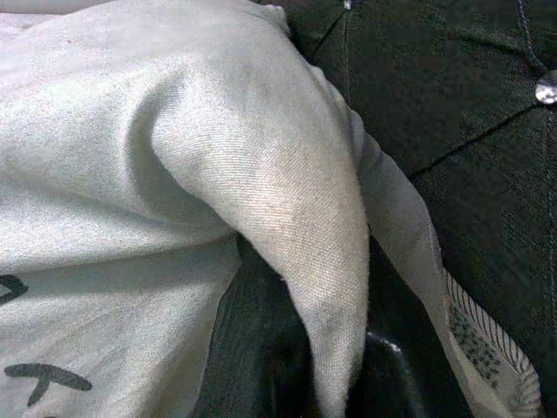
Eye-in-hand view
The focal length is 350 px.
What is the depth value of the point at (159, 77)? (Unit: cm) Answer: 6.3 centimetres.
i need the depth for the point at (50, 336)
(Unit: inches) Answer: 3.5 inches from the camera.
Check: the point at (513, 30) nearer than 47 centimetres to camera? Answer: yes
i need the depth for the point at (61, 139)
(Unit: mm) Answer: I'd say 65 millimetres.
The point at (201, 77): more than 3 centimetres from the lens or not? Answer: yes
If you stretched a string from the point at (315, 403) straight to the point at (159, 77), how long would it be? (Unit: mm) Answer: ~61 millimetres
